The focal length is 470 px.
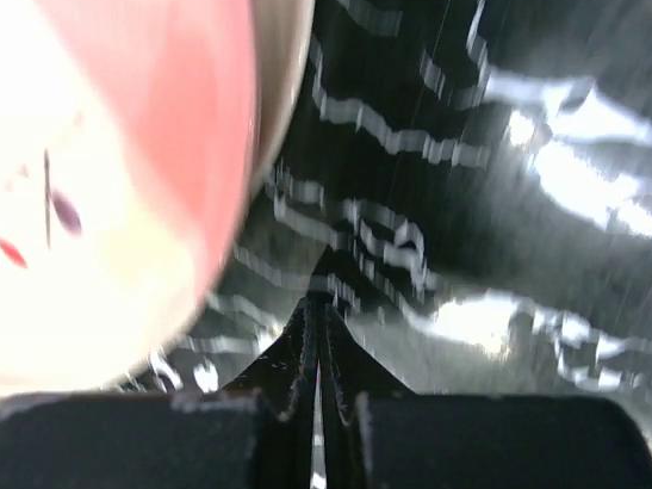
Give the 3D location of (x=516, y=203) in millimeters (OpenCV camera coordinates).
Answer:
(50, -11, 123)

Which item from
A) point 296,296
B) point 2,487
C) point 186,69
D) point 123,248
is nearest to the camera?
point 2,487

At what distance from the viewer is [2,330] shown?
14.6 cm

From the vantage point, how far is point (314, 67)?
0.394 feet

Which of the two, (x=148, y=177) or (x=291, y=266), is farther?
(x=291, y=266)

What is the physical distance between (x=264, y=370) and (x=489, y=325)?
0.078 metres

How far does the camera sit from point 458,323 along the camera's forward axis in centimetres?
14.1

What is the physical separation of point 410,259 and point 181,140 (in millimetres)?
70

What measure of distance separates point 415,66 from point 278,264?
0.229ft

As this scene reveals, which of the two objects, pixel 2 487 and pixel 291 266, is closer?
pixel 2 487

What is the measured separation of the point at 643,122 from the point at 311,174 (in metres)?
0.082

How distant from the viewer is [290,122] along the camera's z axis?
0.127 m

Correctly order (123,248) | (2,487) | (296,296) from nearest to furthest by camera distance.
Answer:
(2,487) → (123,248) → (296,296)

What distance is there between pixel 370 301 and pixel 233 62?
79 mm

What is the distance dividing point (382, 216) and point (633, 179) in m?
0.063

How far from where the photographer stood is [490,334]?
0.461 ft

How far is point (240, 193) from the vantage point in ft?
0.389

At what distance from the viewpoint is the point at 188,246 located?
0.419 ft

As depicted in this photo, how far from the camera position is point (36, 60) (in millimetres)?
113

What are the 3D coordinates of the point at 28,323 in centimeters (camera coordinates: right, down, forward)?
(-9.3, 2.5, 14.4)

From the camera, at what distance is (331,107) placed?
123mm

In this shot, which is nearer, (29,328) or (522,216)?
(522,216)

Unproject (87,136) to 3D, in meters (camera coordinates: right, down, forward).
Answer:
(-0.060, -0.027, 0.118)
